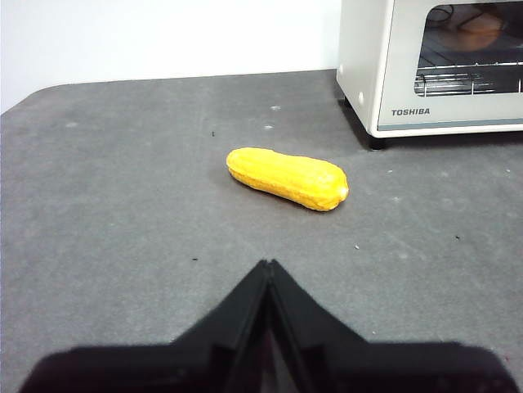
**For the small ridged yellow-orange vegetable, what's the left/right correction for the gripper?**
Right: 0.041 m

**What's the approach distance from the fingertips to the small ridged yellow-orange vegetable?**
0.206 m

